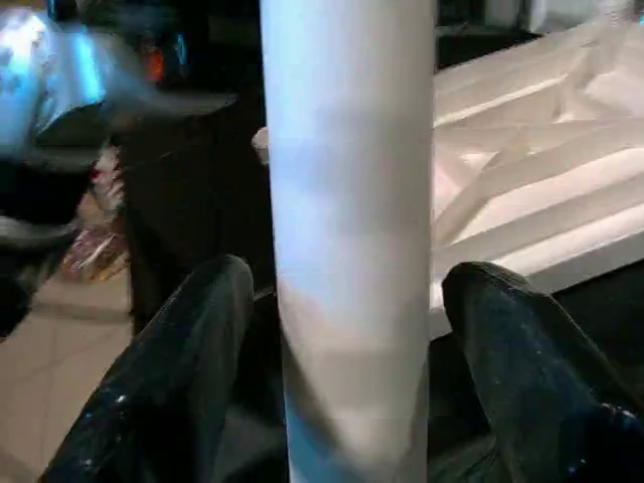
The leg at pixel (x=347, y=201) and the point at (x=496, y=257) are 11 in apart.
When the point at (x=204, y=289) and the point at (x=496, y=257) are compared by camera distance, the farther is the point at (x=496, y=257).
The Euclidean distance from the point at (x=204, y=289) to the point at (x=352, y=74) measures 2 in.
